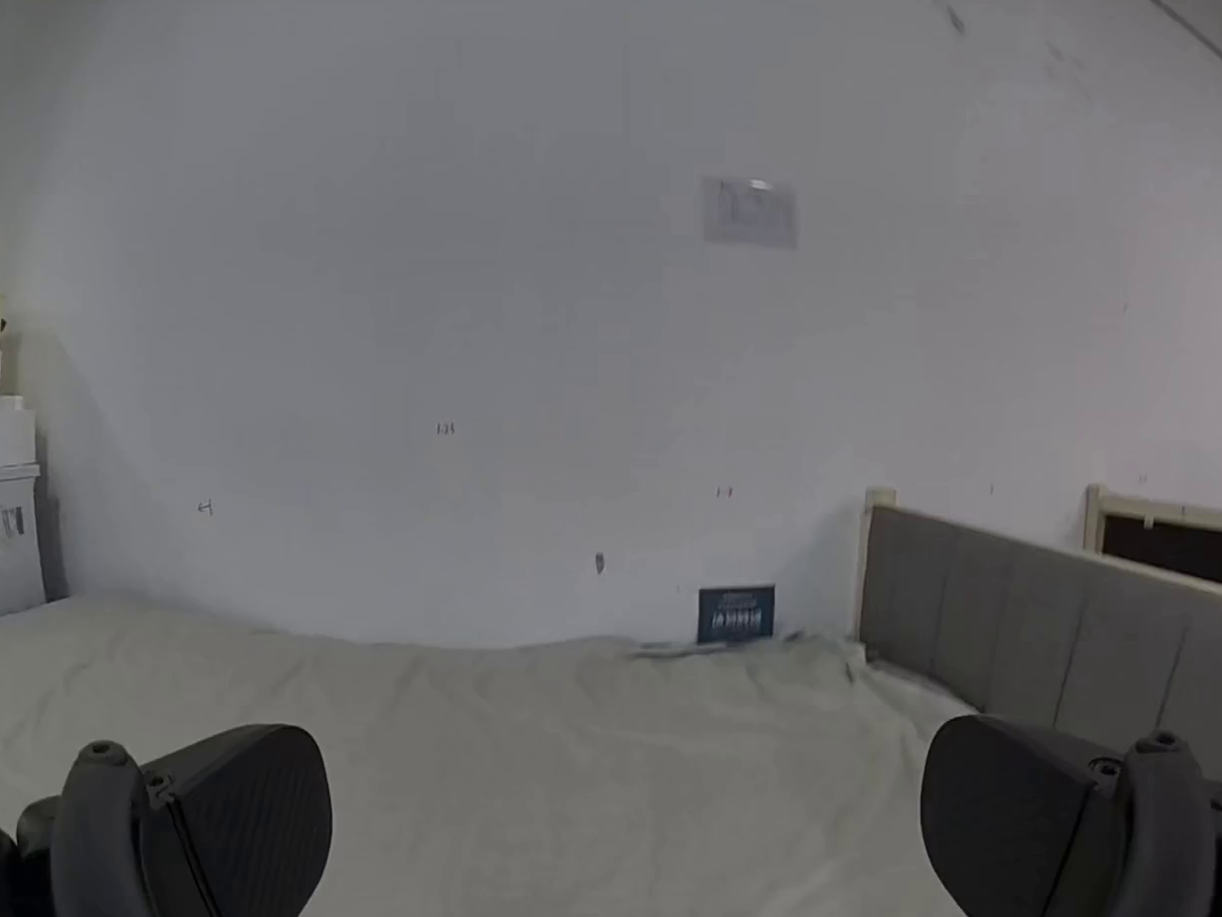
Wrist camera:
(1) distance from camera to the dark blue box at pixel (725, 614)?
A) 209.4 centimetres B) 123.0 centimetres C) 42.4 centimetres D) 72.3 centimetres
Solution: B)
